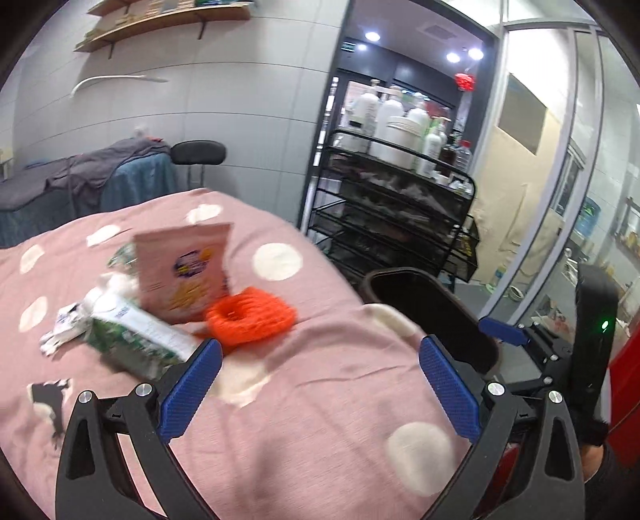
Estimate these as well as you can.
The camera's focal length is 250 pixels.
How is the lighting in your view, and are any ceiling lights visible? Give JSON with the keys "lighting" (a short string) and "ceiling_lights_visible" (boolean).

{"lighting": "bright indoor lighting", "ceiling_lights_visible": true}

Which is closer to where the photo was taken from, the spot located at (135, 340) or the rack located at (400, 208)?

spot located at (135, 340)

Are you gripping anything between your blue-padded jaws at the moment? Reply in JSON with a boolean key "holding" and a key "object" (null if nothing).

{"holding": false, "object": null}

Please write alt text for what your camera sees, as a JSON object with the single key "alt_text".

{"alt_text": "An open gripper with blue pads above a pink bed with pale spots, where a snack packet and other small items lie, with a black wheeled cart of bottles behind."}

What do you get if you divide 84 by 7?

12

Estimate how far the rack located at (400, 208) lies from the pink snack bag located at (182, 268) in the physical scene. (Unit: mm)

649

